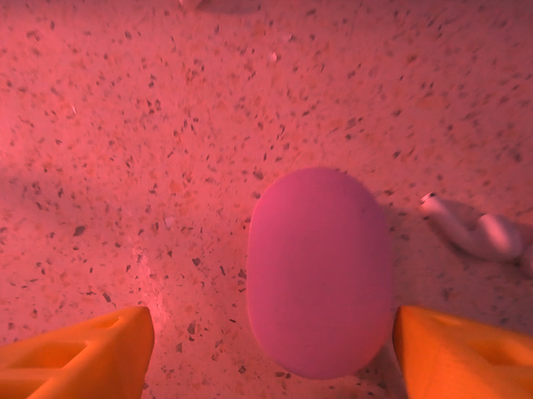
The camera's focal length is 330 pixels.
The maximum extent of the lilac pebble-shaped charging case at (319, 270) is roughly 6 cm.
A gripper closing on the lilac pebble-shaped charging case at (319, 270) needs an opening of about 4 cm.
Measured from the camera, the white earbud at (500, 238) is 10 cm away.
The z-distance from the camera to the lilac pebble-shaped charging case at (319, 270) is 9 cm.
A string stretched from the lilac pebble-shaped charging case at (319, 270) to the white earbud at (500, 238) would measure 6 cm.
